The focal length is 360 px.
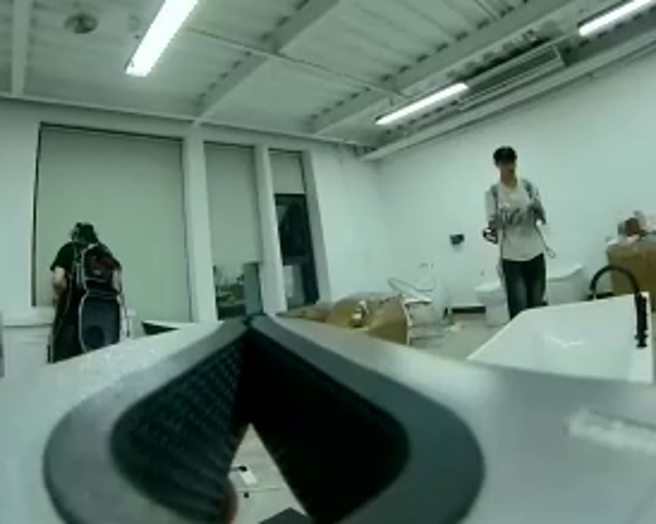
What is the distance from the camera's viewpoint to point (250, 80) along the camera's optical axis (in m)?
2.956

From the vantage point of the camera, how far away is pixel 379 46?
3.293 m

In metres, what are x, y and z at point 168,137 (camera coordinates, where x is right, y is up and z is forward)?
(-1.765, 1.345, 3.592)

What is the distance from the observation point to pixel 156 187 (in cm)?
353.9

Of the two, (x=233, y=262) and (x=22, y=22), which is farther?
(x=233, y=262)

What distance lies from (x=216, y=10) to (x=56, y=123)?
204.0 cm

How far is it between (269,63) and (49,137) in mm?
2336

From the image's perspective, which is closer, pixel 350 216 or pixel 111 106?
pixel 111 106

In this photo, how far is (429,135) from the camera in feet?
14.868

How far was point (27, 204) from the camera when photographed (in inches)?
99.61

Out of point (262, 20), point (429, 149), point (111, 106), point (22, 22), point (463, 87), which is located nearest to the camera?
point (22, 22)

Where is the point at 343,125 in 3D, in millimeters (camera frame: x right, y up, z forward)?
(256, 1772, 4602)

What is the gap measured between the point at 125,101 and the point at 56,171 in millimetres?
998

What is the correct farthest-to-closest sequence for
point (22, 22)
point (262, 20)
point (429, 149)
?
point (429, 149), point (262, 20), point (22, 22)

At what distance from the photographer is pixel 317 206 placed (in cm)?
477.1

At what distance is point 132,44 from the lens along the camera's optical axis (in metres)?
2.151

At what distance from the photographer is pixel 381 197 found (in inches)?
215.70

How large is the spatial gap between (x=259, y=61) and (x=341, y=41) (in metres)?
0.843

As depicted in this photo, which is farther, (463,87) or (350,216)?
(350,216)

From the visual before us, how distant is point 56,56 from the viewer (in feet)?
6.372

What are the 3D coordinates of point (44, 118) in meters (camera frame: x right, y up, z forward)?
(-2.709, 1.246, 2.573)

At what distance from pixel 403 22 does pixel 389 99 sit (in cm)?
116.7

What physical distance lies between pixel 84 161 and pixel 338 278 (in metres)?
3.384
